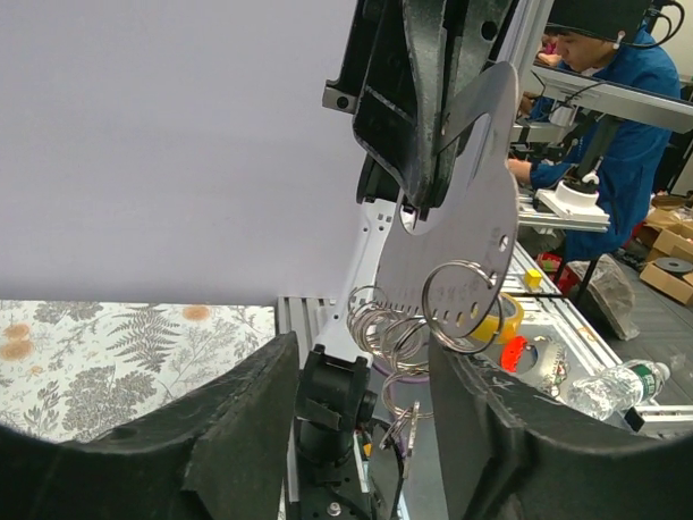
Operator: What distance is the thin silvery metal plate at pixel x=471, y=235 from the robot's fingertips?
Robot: 0.047 meters
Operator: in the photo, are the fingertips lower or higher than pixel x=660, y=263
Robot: lower
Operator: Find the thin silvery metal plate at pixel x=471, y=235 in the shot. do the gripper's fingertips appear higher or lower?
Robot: lower
